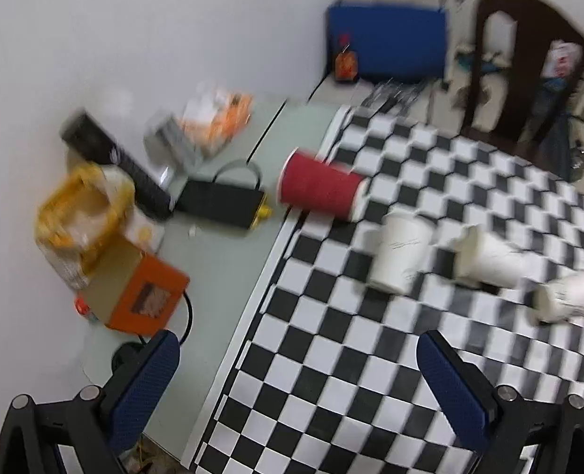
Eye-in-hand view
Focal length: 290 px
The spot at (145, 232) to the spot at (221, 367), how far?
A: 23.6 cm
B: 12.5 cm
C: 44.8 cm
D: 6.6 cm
A

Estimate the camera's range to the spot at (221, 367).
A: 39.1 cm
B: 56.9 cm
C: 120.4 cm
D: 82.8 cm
A

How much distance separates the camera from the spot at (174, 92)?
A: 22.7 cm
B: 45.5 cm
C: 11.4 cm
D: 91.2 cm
B

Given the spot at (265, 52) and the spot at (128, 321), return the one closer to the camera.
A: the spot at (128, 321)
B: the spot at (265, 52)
A

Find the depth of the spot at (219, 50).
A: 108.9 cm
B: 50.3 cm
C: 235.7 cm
B

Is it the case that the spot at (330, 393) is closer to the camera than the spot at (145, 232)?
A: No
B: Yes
B

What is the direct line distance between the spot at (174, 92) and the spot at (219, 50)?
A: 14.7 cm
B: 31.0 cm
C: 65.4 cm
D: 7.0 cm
A

